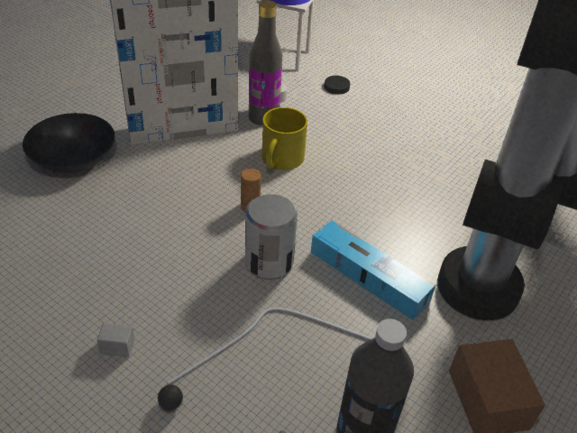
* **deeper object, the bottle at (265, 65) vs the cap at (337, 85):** The cap
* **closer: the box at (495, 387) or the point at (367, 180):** The box at (495, 387)
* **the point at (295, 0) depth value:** 129.8 centimetres
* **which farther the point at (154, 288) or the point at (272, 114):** The point at (272, 114)
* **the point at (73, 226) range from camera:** 104.1 centimetres
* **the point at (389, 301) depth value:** 95.9 centimetres
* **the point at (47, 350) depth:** 87.6 centimetres
